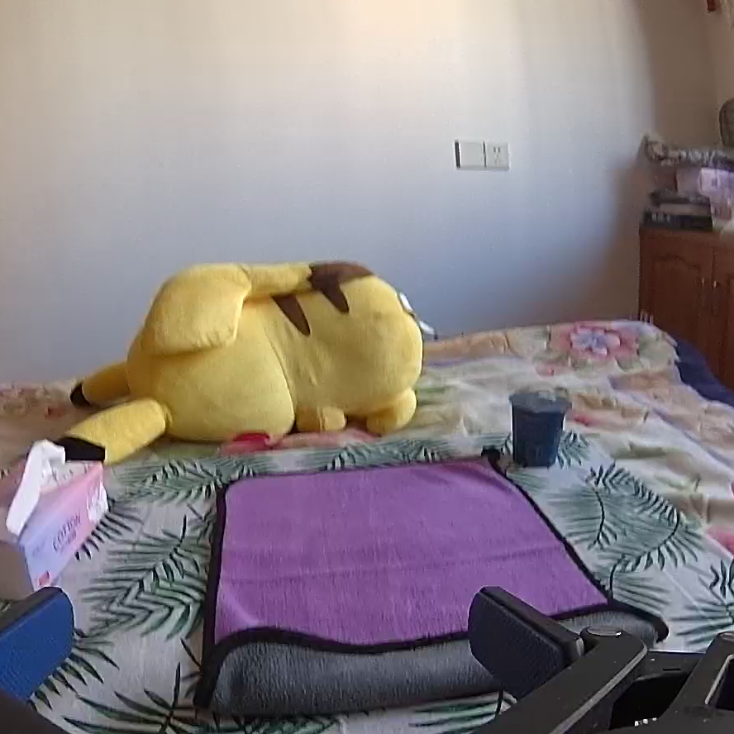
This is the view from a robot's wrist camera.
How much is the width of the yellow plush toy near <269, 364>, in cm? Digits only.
22.7
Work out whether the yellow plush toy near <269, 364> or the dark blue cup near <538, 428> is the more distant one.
yellow plush toy
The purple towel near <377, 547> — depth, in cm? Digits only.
48.1
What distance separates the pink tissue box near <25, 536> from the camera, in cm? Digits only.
42.5
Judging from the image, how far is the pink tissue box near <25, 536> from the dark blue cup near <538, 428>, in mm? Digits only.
490
